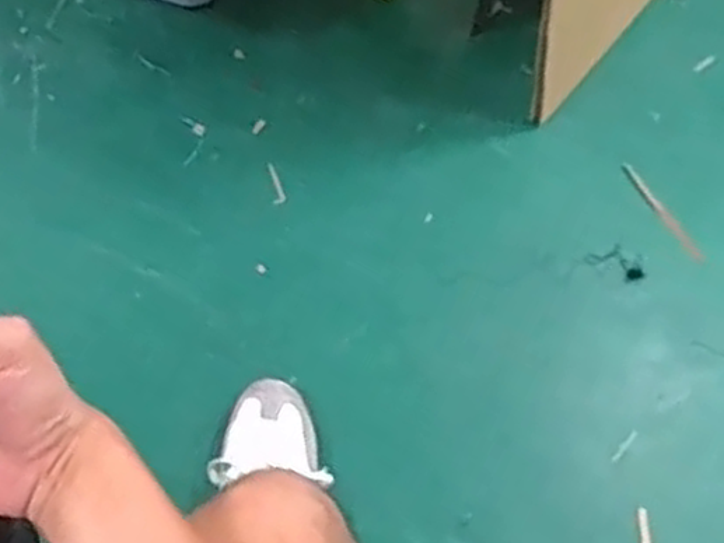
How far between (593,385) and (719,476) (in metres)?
0.149

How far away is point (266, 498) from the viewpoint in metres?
0.532

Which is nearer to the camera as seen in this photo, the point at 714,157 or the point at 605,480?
the point at 605,480

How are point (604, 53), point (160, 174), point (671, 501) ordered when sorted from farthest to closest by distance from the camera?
point (604, 53) > point (160, 174) > point (671, 501)

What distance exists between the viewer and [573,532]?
1041 mm

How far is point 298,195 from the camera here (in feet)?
4.012

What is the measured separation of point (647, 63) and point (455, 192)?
365mm

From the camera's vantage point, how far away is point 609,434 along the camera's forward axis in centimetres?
109.8

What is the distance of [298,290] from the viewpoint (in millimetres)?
1160

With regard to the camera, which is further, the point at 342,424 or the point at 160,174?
the point at 160,174

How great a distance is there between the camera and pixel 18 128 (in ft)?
4.036

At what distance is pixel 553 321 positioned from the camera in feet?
3.811

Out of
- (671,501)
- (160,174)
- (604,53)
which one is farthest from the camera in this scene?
(604,53)

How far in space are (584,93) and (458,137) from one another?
19.1cm

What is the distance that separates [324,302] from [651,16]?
656 millimetres

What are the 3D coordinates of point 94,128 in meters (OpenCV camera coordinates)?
(-0.339, -0.181, 1.247)

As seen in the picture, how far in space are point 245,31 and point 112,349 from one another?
1.654 ft

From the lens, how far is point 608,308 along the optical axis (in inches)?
46.27

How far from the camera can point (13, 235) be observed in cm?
115.7

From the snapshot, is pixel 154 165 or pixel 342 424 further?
pixel 154 165

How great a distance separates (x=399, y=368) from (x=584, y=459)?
211 mm

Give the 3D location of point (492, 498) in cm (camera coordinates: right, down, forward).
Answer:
(12.9, 22.6, 105.5)

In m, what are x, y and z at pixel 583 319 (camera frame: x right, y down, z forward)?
(0.246, 0.052, 1.166)
